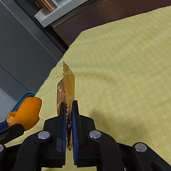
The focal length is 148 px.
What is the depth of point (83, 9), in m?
0.622
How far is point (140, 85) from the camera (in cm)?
19.1
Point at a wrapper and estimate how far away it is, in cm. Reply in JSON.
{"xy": [66, 86], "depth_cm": 11.9}
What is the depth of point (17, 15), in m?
0.677
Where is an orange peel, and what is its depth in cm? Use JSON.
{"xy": [29, 112], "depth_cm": 17.5}
